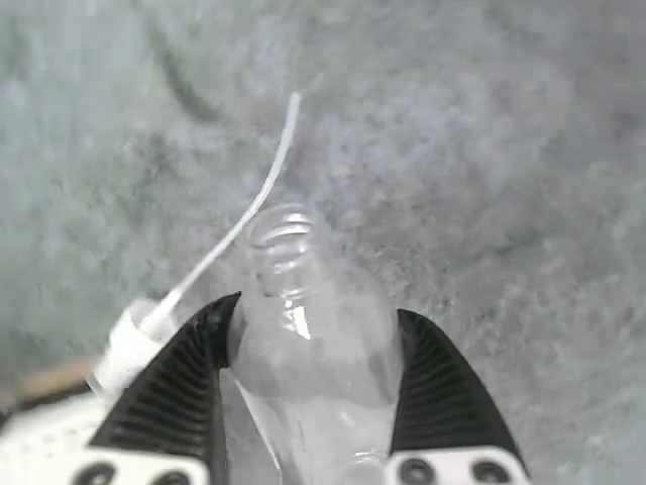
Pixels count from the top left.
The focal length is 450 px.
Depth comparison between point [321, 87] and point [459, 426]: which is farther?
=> Point [321, 87]
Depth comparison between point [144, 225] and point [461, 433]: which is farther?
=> Point [144, 225]
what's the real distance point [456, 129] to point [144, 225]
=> 13.3 cm
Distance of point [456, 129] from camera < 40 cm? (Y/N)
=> Y
